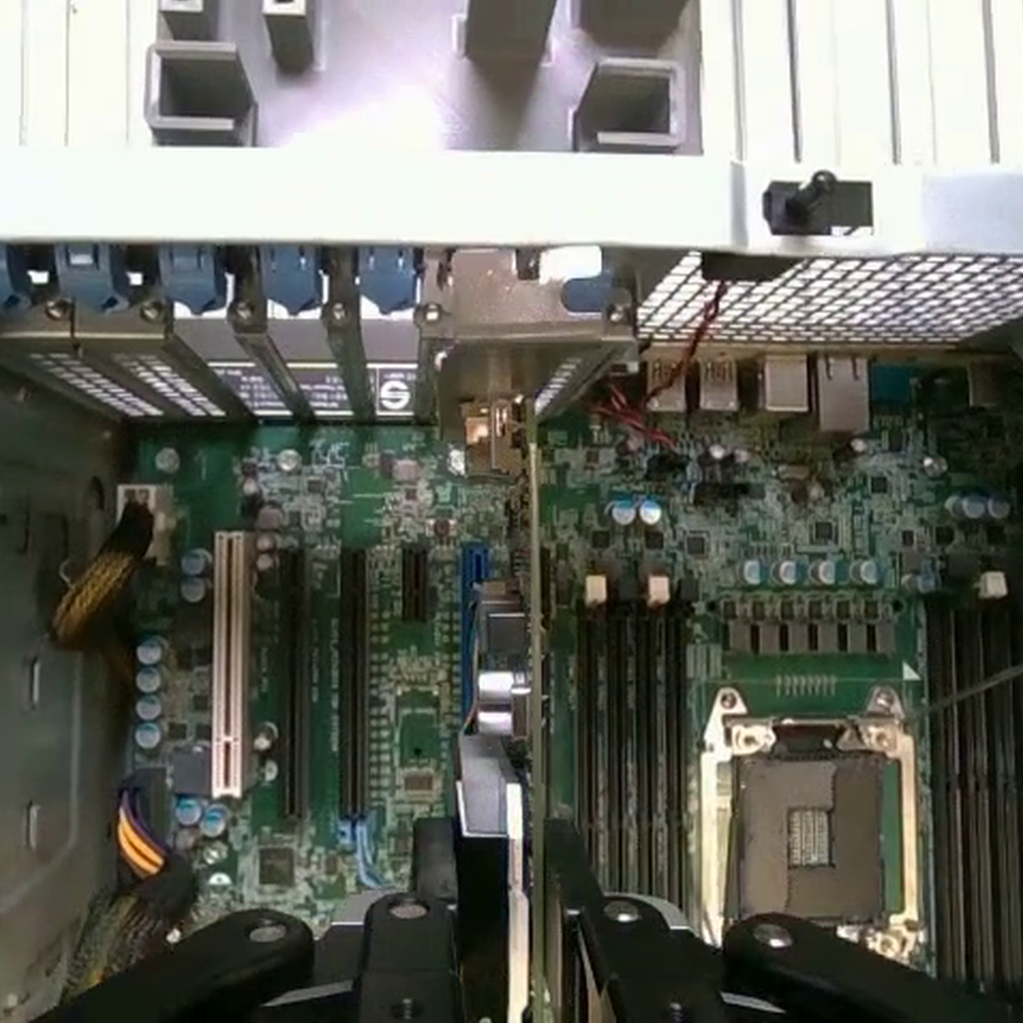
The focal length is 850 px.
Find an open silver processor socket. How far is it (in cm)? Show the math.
Location: (812, 820)
Edges: (700, 823), (914, 823)
Apparent size = 914 − 700 = 214 px
Actual size ≈ 7.6 cm
Distance = focal length × actual size / apparent size = 850 × 7.6 / 214 = 30.2 cm
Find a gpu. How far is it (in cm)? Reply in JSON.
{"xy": [493, 788], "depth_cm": 12.8}
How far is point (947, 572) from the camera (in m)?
0.291
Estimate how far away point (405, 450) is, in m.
0.294
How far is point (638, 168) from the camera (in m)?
0.144
